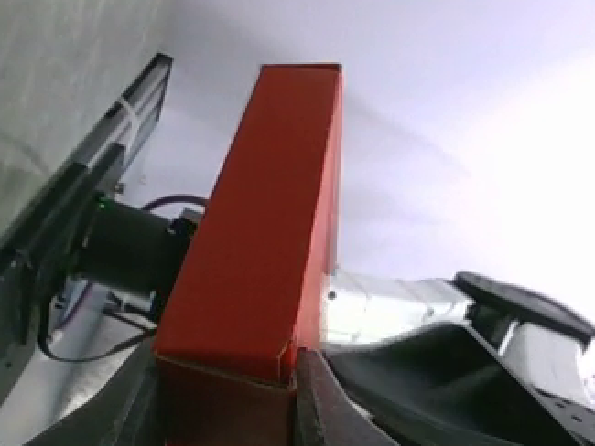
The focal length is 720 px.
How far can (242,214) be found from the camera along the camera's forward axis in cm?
15.5

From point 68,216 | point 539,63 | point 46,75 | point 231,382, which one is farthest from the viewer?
point 539,63

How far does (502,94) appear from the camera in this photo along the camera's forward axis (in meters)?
0.743

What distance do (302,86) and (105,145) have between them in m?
0.386

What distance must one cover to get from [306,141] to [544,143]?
0.638 meters

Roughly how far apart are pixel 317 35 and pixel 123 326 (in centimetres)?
39.3

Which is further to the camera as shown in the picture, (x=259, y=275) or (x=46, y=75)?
(x=46, y=75)

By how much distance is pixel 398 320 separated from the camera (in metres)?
0.563

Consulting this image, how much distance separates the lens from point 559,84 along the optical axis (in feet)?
2.403

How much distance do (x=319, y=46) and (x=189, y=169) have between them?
0.656ft

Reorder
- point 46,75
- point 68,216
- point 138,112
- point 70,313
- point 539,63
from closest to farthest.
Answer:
point 46,75, point 68,216, point 70,313, point 138,112, point 539,63

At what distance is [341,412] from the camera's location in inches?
4.00

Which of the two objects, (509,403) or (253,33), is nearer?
(509,403)

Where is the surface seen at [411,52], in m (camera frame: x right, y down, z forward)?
(0.112, -0.169, 0.731)

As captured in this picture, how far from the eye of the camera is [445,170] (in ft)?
2.580

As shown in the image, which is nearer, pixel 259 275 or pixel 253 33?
pixel 259 275

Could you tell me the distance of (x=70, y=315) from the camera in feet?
1.919

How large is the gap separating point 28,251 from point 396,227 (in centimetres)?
49.4

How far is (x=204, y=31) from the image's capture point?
0.739 m

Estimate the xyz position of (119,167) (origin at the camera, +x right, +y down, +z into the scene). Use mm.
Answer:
(-147, -46, 590)

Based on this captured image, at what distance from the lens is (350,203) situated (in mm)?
816

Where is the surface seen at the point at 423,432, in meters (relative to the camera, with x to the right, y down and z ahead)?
(0.038, 0.064, 0.216)

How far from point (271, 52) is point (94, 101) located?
304 millimetres
